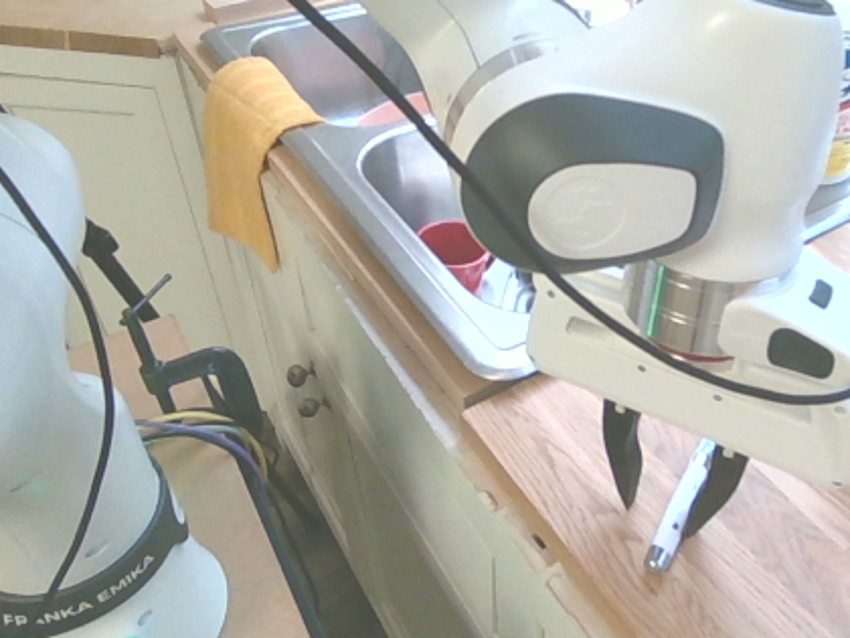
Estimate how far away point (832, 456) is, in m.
0.411
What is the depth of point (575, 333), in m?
0.467
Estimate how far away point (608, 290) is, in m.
0.444
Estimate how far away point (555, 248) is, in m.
0.330
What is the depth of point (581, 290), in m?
0.450
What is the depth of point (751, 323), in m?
0.379
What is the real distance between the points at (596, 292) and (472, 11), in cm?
16.5
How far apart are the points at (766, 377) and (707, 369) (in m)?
0.040
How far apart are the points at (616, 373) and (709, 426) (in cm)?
5.9
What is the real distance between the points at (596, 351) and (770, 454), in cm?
10.9
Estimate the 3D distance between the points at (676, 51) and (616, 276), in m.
0.163
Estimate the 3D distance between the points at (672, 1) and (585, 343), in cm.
21.3
